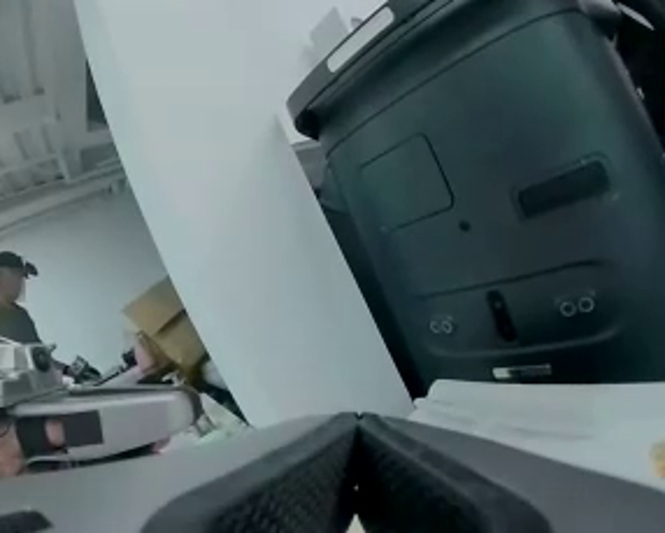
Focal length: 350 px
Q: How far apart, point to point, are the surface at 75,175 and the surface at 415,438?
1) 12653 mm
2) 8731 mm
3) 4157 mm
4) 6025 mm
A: 3)
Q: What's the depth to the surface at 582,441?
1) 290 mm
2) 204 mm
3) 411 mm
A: 1)
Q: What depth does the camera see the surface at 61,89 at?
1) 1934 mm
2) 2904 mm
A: 1)
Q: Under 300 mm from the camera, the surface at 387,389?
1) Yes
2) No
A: 2)
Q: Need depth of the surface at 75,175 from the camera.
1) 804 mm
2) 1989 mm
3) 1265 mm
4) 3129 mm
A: 4)
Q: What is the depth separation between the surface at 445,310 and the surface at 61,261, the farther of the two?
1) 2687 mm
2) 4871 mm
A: 1)
